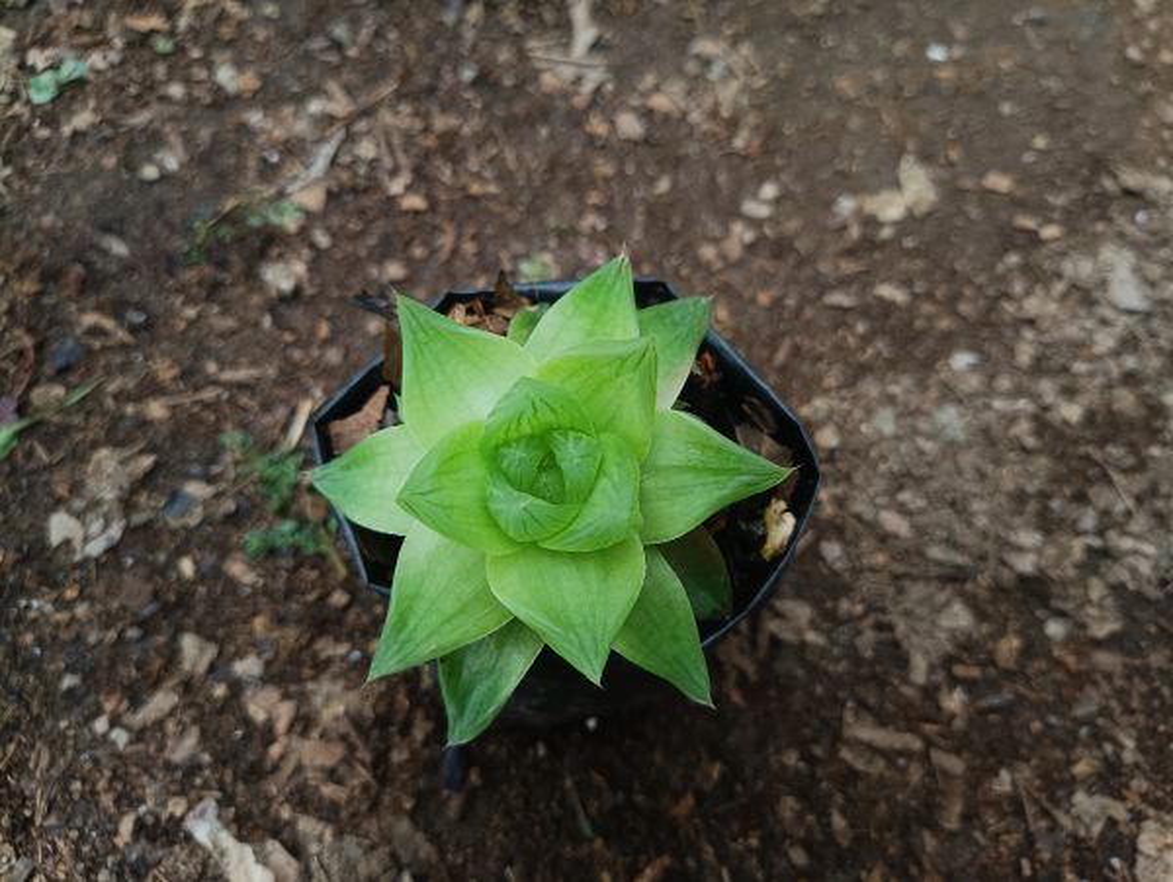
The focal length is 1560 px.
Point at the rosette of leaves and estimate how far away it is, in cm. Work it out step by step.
Pixel: (550, 495)
Edges: (452, 742), (628, 264)
Span in the image = √((628 - 452)² + (742 - 264)²) = 509 px
Real span ≈ 9.1 cm
Distance from the camera = focal length · real span / span in the image = 1560 · 9.1 / 509 = 27.9 cm
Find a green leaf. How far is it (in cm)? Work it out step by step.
Pixel: (571, 597)
Edges: (489, 581), (630, 609)
Span in the image = √((630 - 489)² + (609 - 581)²) = 144 px
Real span ≈ 2.5 cm
Distance from the camera = focal length · real span / span in the image = 1560 · 2.5 / 144 = 27.1 cm
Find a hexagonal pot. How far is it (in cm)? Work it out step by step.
Pixel: (734, 538)
Edges: (354, 562), (816, 484)
Span in the image = √((816 - 354)² + (562 - 484)²) = 469 px
Real span ≈ 10.0 cm
Distance from the camera = focal length · real span / span in the image = 1560 · 10.0 / 469 = 33.3 cm
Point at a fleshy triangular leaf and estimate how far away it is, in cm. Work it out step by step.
Pixel: (434, 603)
Edges: (386, 675), (466, 546)
Span in the image = √((466 - 386)² + (675 - 546)²) = 152 px
Real span ≈ 2.7 cm
Distance from the camera = focal length · real span / span in the image = 1560 · 2.7 / 152 = 27.7 cm
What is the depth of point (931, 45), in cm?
47.9
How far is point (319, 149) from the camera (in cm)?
45.8
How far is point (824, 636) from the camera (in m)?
0.396
